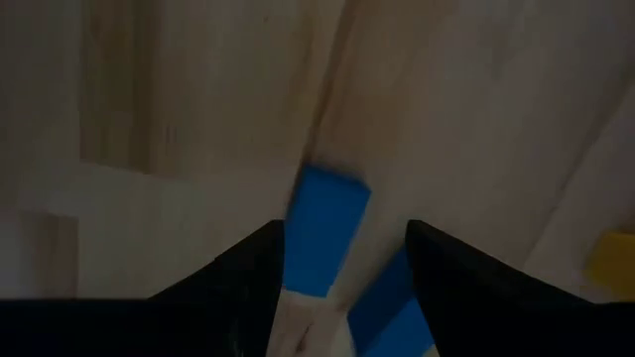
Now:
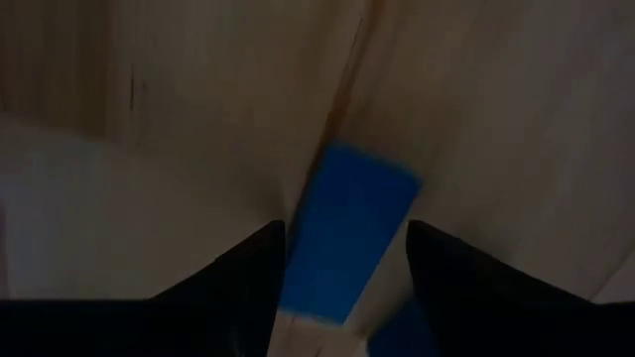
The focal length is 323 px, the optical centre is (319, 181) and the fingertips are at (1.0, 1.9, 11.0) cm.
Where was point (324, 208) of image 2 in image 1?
[305, 214]
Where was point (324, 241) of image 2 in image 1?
[307, 237]
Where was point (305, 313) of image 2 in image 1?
[295, 293]
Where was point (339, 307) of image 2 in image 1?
[321, 287]
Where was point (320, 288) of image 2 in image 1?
[306, 272]
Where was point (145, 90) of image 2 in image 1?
[176, 134]
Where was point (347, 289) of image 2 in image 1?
[326, 272]
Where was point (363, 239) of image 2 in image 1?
[334, 234]
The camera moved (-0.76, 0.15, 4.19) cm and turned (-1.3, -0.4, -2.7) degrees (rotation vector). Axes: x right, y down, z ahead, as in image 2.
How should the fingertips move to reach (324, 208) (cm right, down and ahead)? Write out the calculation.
In image 1: (305, 214)
Lens distortion: small
Without the rotation = (305, 214) rotated by (1.3, 0.4, 2.7) degrees = (306, 206)
Parallax in x = 306 - 324 = -18 px
Pixels from centre = 306 - 319 = -13 px
Depth = (focal length * move right - pixels from centre * move ahead) / parallax = (323 * (-0.76) - (-13) * 4.19) / (-18) = (-245.48 - (-54.47)) / (-18) = -191.01 / (-18) = 10.6 cm
Right of the camera = (x - centre x) * depth / focal length = (324 - 319) * 10.6 / 323 = 0.2 cm
Down from the camera = (y - centre y) * depth / focal length = (208 - 181) * 10.6 / 323 = 0.9 cm
Offset = (right, down, depth) - fingertips = (0.2, 0.9, 10.6) - (1.0, 1.9, 11.0) = (-0.8, -1.0, -0.4) cm
Would closing now pinch that exact spot? maybe
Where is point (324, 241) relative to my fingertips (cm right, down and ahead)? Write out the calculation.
In image 1: (307, 237)
Lens distortion: small
Without the rotation = (307, 237) rotated by (1.3, 0.4, 2.7) degrees = (307, 229)
Parallax in x = 307 - 324 = -17 px
Pixels from centre = 307 - 319 = -12 px
Depth = (focal length * move right - pixels from centre * move ahead) / parallax = (323 * (-0.76) - (-12) * 4.19) / (-17) = (-245.48 - (-50.28)) / (-17) = -195.2 / (-17) = 11.5 cm
Right of the camera = (x - centre x) * depth / focal length = (324 - 319) * 11.5 / 323 = 0.2 cm
Down from the camera = (y - centre y) * depth / focal length = (241 - 181) * 11.5 / 323 = 2.1 cm
Offset = (right, down, depth) - fingertips = (0.2, 2.1, 11.5) - (1.0, 1.9, 11.0) = (-0.8, 0.2, 0.5) cm
Would closing now pinch that exact spot? yes
